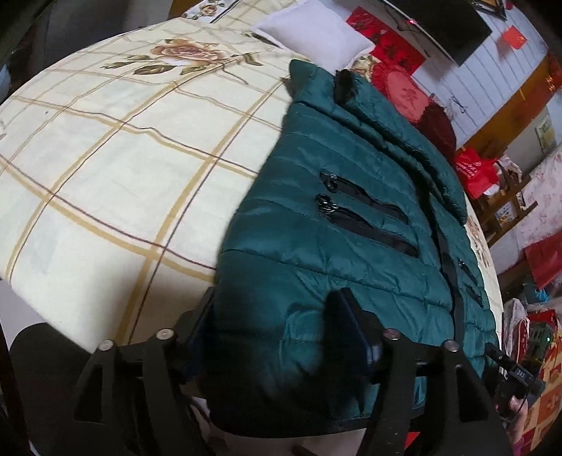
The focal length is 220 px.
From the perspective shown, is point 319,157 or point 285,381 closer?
point 285,381

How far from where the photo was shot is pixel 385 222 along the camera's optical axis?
185mm

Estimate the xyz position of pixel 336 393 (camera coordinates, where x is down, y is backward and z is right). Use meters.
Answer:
(0.080, -0.080, 0.027)

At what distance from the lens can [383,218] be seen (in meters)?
0.19

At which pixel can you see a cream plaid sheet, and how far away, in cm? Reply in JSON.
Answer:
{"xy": [104, 146], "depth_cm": 13.1}

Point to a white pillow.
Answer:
(313, 33)

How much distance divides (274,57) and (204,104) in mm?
384

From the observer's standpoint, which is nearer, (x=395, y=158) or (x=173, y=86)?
(x=173, y=86)

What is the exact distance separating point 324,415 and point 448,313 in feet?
0.49

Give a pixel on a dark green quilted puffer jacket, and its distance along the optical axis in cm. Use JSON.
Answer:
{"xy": [338, 224], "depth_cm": 15.3}

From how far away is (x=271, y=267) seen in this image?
0.358 feet

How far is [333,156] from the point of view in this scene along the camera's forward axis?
0.21 meters

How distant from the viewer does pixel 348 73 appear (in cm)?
28.2

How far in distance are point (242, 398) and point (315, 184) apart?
15.4cm

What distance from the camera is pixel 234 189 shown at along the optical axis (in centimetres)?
16.8

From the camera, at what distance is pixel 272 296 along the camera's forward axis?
0.10m

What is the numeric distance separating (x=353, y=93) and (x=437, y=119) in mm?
1191

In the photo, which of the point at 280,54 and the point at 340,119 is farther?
the point at 280,54

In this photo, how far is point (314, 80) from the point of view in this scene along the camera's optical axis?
0.28 meters

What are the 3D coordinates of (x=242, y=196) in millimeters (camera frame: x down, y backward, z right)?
(-25, -168, -30)
